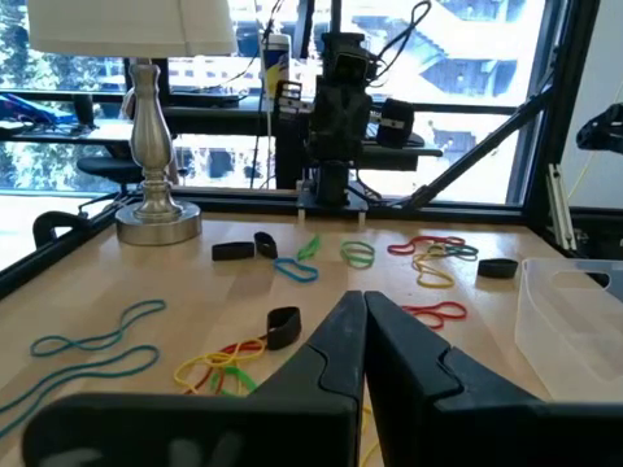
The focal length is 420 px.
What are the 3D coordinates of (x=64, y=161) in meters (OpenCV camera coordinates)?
(-2.027, -0.590, 3.433)

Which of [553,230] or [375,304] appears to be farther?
[553,230]

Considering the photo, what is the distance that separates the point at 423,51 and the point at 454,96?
34.3 centimetres

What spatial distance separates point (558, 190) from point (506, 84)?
2.294 metres

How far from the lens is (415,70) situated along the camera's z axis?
255.6cm

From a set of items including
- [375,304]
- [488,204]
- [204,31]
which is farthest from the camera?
[488,204]

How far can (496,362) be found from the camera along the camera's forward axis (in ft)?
1.247

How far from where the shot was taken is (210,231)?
0.670m

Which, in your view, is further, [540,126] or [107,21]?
[540,126]

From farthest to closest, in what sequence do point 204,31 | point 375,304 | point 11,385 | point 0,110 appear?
point 0,110 → point 204,31 → point 11,385 → point 375,304

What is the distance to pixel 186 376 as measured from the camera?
34.8 centimetres

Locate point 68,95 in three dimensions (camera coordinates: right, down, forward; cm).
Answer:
(-150.8, -85.6, 259.6)

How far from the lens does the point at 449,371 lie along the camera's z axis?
6.5 centimetres

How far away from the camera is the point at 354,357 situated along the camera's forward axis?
69mm

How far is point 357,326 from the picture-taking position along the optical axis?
3.26 inches

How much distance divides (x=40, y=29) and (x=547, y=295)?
26.59 inches

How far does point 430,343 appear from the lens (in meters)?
0.075

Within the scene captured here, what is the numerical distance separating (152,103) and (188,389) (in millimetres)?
414

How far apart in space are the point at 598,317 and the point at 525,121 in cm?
36.9

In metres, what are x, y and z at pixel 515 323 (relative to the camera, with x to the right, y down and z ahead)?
(0.218, 0.096, 0.444)

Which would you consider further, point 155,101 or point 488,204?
point 488,204

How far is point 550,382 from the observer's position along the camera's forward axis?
1.143 ft

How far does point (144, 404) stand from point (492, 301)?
50.7cm
